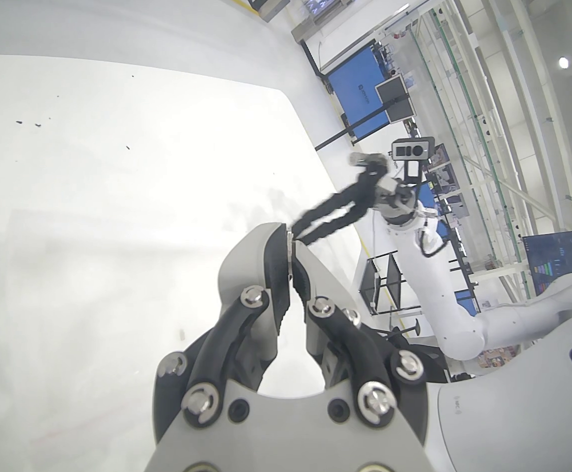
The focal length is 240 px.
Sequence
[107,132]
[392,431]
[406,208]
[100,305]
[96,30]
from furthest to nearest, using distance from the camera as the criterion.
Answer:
[96,30], [406,208], [107,132], [100,305], [392,431]

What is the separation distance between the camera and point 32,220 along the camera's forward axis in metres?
0.183

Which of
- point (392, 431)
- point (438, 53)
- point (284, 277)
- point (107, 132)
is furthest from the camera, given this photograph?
point (438, 53)

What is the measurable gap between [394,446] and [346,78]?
4503mm

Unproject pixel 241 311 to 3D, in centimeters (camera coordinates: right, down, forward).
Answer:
(-1.6, 2.8, 8.7)

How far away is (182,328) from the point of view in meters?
0.242

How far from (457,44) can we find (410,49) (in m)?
0.720

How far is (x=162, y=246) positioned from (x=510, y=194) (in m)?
5.869

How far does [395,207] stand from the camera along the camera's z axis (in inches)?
14.70

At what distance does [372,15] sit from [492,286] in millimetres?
4949

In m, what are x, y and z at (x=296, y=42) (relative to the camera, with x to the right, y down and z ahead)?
(0.162, -2.982, 3.600)

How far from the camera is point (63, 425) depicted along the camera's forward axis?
14.9 cm

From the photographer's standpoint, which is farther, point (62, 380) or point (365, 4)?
point (365, 4)

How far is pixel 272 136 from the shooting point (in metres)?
0.593

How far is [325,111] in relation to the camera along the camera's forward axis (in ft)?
11.854

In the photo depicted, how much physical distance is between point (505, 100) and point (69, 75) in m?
5.593

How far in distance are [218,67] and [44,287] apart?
2.219 m

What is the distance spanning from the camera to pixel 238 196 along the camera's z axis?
0.413 m

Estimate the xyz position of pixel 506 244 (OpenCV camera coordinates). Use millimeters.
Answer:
(4306, 162, 4418)

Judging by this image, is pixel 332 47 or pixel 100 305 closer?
pixel 100 305

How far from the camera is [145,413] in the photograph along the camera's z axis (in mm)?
191

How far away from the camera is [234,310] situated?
0.087m
